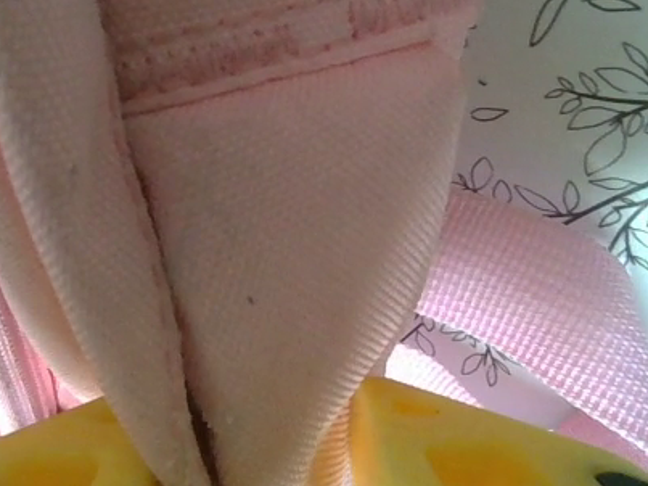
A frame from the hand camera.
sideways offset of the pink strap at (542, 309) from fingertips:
right 0.046m
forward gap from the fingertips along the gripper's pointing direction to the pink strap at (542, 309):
0.014m
